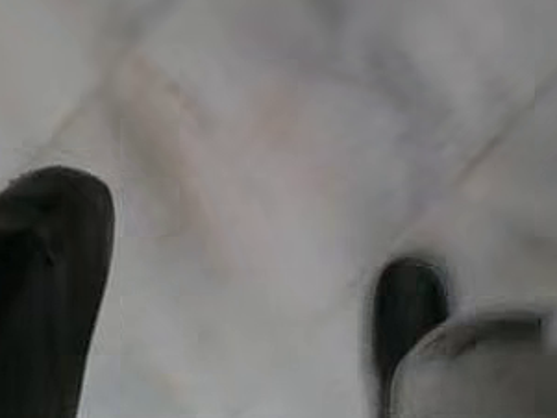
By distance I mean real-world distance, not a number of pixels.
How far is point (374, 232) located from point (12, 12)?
0.356 metres

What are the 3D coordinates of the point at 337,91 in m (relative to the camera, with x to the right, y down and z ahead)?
(0.049, -0.097, 0.609)

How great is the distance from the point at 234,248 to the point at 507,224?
224 mm

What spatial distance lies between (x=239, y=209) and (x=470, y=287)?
19.9 cm

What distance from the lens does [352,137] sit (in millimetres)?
610

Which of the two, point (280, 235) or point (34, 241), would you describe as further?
point (280, 235)

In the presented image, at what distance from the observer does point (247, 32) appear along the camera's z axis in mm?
612

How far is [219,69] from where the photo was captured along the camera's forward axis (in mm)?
616

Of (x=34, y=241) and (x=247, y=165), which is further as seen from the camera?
(x=247, y=165)

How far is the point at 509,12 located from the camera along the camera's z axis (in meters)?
0.592

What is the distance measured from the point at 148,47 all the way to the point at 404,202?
9.76 inches

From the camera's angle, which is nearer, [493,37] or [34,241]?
[34,241]

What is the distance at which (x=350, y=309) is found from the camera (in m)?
0.617

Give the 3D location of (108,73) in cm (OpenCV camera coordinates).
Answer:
(-14.2, -11.4, 62.4)

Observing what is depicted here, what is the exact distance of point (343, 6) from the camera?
60.4 centimetres

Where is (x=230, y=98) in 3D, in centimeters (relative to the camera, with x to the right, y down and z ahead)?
(-3.9, -9.2, 61.7)

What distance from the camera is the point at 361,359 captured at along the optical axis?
619 millimetres

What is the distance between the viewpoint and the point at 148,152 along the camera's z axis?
62.5cm

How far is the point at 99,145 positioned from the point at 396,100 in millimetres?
250

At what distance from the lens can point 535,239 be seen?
0.600m

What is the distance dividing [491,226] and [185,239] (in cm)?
25.0
